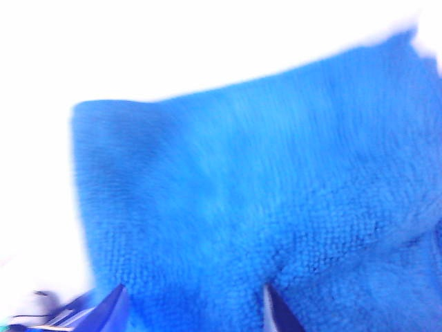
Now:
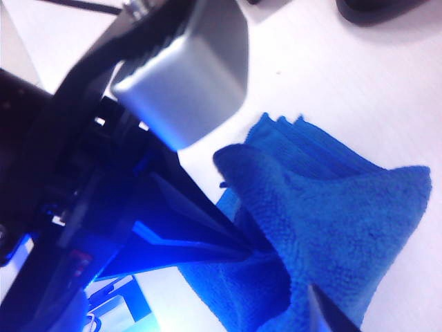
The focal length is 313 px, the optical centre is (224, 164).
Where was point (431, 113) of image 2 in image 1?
out of view
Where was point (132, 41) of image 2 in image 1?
moved
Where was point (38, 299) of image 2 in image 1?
moved
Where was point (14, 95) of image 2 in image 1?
out of view
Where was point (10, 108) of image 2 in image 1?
out of view
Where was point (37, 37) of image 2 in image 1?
out of view
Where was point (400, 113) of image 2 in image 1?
out of view
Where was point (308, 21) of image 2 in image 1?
out of view
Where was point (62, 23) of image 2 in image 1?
out of view
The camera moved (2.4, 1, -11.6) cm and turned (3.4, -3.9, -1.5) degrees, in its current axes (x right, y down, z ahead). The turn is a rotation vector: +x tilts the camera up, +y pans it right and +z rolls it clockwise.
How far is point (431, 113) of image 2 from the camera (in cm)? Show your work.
Match in image 1: out of view, so can't triangulate
Depth ~ 22.0 cm
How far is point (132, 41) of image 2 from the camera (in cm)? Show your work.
Match in image 1: it moved, so can't triangulate
Depth ~ 6.5 cm
